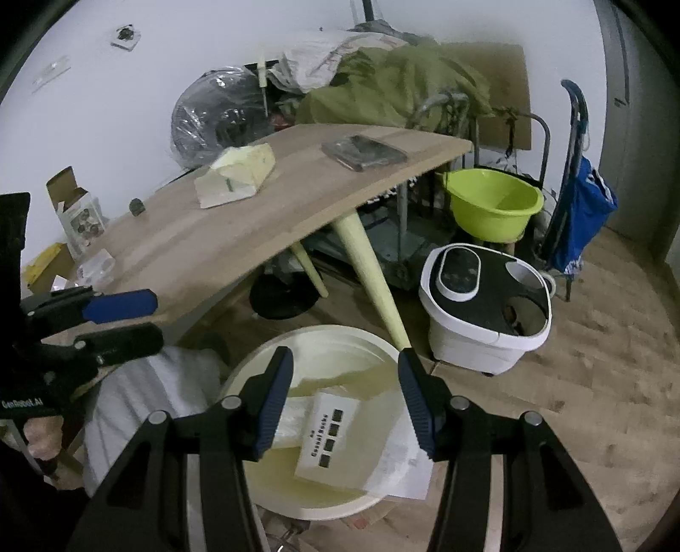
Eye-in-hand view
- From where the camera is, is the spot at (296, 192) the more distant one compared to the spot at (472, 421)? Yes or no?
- Yes.
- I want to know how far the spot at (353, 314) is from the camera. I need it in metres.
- Looks like 1.067 m.
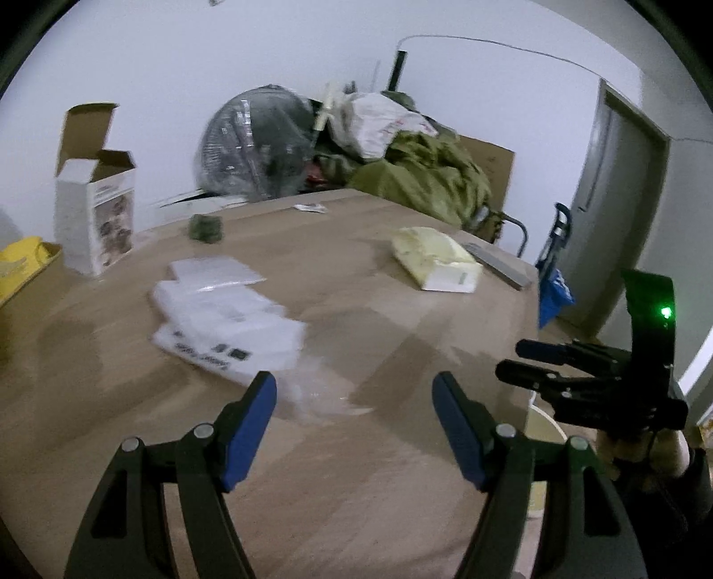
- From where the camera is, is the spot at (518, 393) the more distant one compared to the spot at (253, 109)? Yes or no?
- No.
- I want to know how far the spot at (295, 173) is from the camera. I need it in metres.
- Looks like 0.702 m.
